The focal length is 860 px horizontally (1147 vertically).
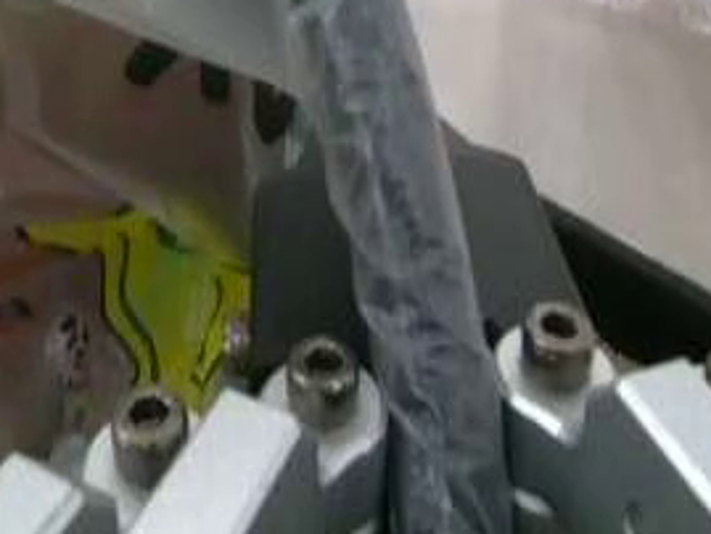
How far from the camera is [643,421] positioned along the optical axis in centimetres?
8.1

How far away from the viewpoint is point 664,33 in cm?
41.7

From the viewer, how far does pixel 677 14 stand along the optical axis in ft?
1.03

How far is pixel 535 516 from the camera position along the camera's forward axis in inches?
3.82

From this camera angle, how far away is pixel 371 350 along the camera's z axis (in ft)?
0.32

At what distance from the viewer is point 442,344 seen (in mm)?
94

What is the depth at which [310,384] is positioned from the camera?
0.09 meters

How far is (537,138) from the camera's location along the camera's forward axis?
1.613 ft

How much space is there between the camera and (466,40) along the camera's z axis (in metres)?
0.50
